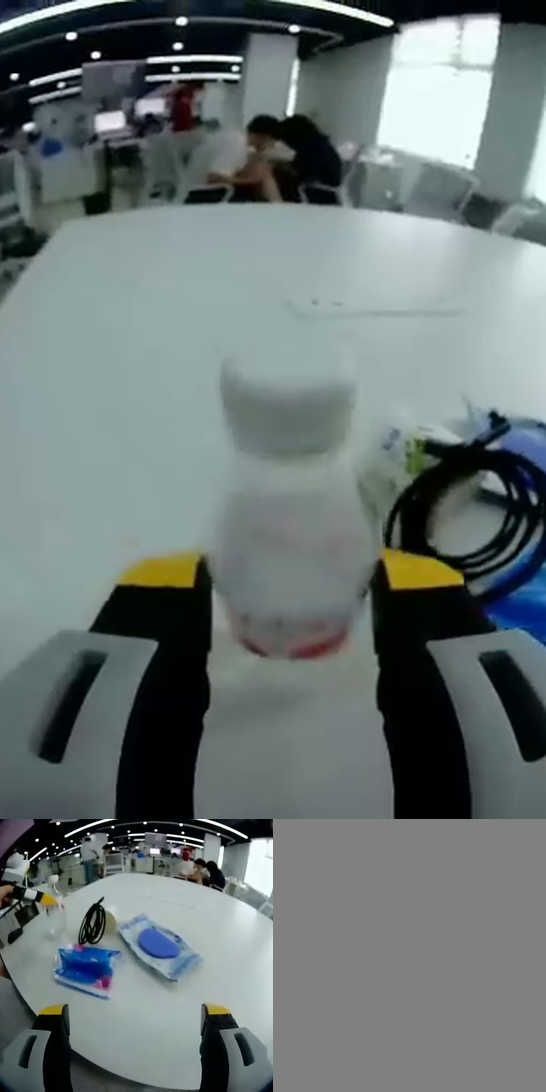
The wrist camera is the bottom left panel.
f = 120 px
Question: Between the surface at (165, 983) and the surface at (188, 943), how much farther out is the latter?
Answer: 7.4 cm

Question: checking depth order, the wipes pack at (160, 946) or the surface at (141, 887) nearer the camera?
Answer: The wipes pack at (160, 946)

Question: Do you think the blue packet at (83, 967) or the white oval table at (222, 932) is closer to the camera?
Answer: The blue packet

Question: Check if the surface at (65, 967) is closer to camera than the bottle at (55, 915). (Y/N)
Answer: Y

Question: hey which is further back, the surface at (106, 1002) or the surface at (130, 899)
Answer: The surface at (130, 899)

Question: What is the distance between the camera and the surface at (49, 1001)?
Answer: 18.0 cm

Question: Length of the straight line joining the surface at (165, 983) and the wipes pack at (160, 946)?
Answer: 8.6 cm

